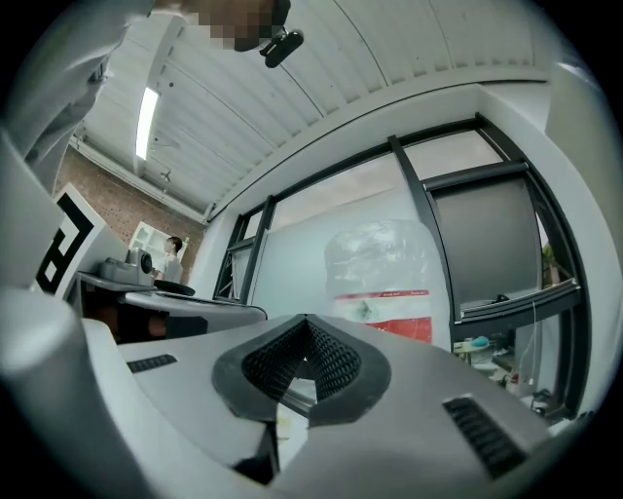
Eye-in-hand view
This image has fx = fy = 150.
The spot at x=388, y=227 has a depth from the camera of 0.26 meters.
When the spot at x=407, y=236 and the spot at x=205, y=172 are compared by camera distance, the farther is the spot at x=205, y=172.
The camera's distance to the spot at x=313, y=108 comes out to 1.22 meters.
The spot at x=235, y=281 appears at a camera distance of 2.06 meters.
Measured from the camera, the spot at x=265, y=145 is 1.67 meters away.
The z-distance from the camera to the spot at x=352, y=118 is 1.10 meters.
